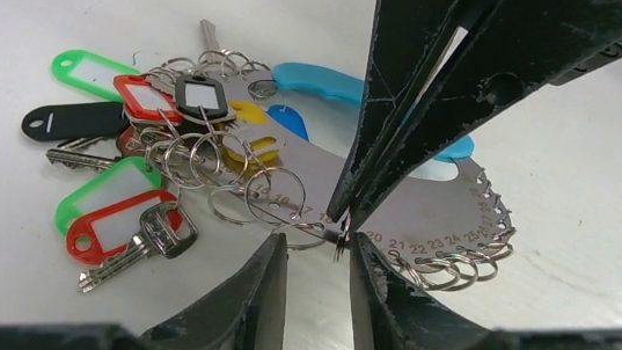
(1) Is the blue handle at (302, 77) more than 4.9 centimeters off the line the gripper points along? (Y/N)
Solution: N
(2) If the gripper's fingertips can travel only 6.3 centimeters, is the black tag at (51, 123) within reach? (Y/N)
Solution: N
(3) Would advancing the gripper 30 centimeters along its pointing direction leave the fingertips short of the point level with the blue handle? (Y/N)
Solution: N
